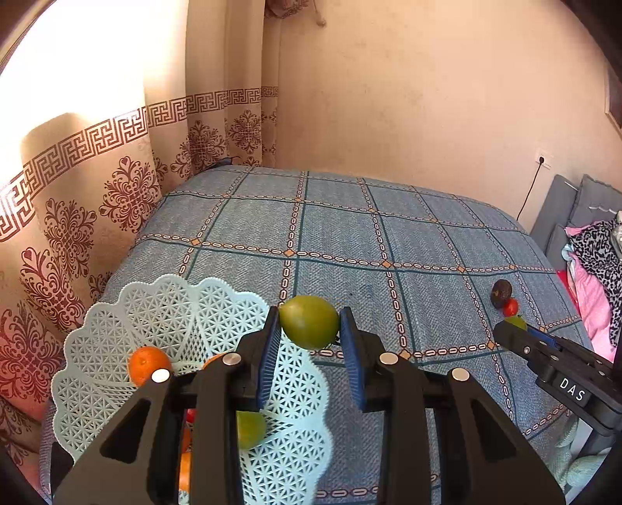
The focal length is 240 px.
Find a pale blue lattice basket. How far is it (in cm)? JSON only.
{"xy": [199, 321], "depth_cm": 18.9}
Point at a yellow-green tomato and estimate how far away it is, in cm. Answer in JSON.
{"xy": [310, 321], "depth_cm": 10.5}
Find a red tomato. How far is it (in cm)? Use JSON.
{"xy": [510, 309], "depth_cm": 23.3}
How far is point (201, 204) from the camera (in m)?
0.369
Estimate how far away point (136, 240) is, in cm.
30.2
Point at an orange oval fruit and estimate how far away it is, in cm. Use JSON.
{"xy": [147, 358], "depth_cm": 14.4}
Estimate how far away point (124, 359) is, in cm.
15.3
